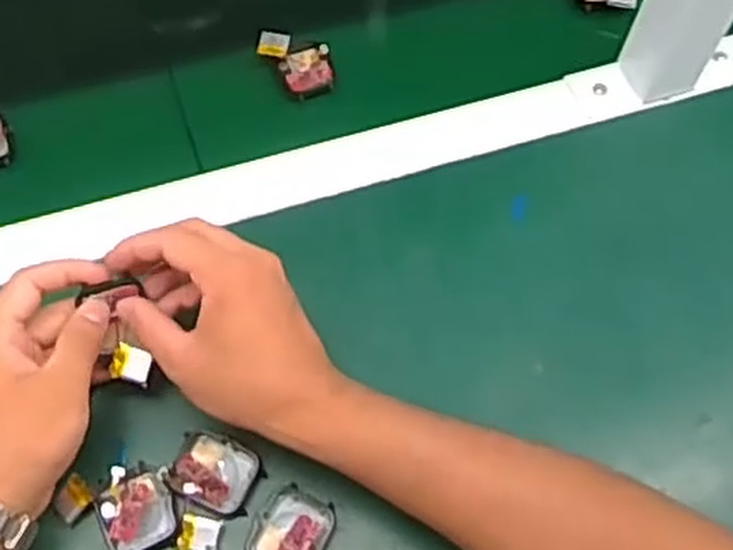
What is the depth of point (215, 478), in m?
0.464
